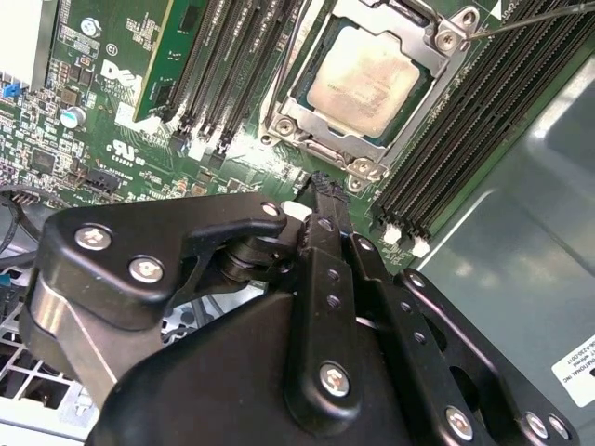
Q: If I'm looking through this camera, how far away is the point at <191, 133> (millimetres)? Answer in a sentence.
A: The distance from the camera to the point at <191, 133> is 179 millimetres.
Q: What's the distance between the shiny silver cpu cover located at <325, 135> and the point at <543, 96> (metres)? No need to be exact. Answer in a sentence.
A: The direct distance between the shiny silver cpu cover located at <325, 135> and the point at <543, 96> works out to 0.11 metres.
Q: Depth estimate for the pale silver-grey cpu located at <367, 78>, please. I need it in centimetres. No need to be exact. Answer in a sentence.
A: The pale silver-grey cpu located at <367, 78> lies at roughly 17 centimetres from the camera.
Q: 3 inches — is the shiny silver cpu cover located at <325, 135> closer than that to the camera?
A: no
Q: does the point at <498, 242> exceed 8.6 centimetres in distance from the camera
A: yes
